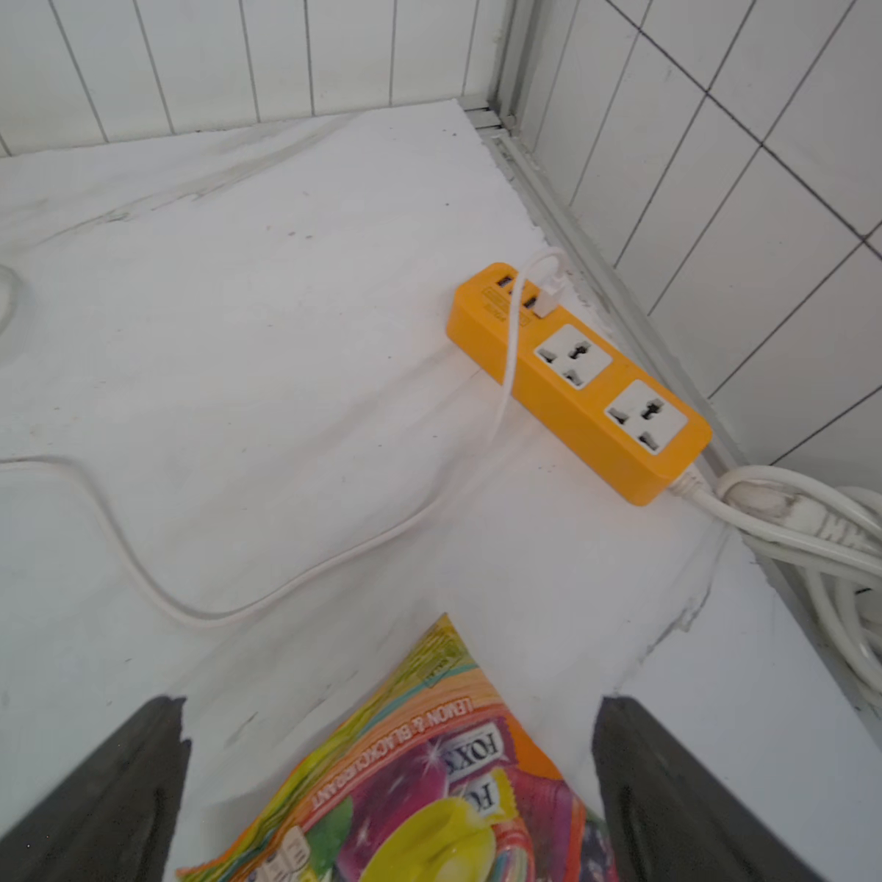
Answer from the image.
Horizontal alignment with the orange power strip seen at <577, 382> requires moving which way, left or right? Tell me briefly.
Should be right.

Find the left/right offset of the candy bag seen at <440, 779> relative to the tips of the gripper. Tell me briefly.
It comes to 0.016 meters right.

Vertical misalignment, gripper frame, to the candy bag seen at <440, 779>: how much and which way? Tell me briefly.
Approximately 0.094 meters down.

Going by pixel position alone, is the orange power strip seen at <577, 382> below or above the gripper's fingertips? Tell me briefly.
The orange power strip seen at <577, 382> appears above the gripper's fingertips in the frame.

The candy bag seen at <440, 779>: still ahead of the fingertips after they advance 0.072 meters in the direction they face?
no

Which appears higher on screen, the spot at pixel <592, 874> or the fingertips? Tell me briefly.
The fingertips are higher in the image.

